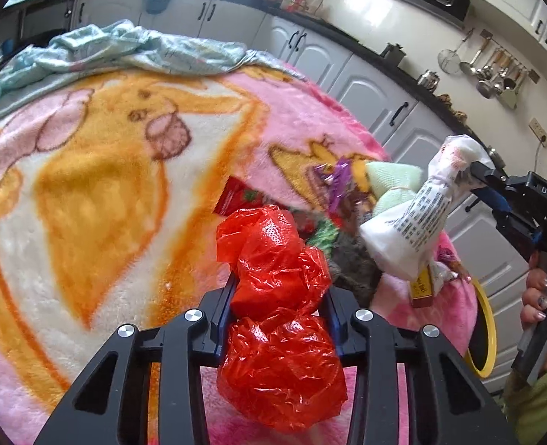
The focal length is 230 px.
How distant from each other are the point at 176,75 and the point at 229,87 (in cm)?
8.9

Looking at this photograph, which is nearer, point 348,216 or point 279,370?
point 279,370

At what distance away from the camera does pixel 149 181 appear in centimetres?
16.1

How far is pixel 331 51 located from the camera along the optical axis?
88.8cm

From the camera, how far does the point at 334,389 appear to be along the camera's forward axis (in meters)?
0.061

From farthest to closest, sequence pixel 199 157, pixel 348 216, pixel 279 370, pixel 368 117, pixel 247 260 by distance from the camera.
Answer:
pixel 368 117 → pixel 348 216 → pixel 199 157 → pixel 247 260 → pixel 279 370

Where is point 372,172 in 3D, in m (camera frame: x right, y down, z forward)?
(0.135, -0.067, 0.289)

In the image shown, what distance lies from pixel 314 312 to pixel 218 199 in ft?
0.360

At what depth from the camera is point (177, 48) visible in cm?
27.5

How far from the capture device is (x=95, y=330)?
0.293 ft

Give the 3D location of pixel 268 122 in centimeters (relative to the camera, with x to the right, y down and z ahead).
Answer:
(-0.7, -13.3, 28.5)

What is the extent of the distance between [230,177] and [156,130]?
0.109 m

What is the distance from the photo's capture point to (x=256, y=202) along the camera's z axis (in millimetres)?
162

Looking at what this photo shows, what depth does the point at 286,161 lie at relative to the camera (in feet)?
0.815

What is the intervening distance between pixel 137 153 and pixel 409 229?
23.3 centimetres

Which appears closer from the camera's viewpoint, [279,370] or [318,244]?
[279,370]

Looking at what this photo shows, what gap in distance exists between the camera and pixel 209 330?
7.4cm

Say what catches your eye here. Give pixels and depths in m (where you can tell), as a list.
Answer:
- pink blanket [90, 160]: 0.144 m
- light blue cloth [127, 52]: 0.239 m
- purple foil wrapper [335, 179]: 0.227 m
- crumpled red plastic bag [276, 276]: 0.091 m
- yellow-rimmed bin [484, 335]
